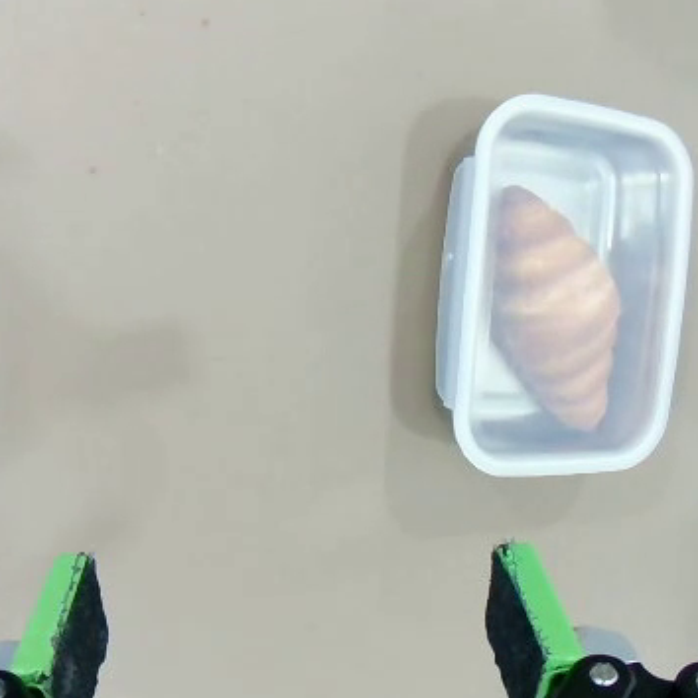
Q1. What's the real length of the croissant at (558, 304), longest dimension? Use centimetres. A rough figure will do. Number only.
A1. 12

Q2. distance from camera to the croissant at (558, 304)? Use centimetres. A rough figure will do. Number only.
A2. 41

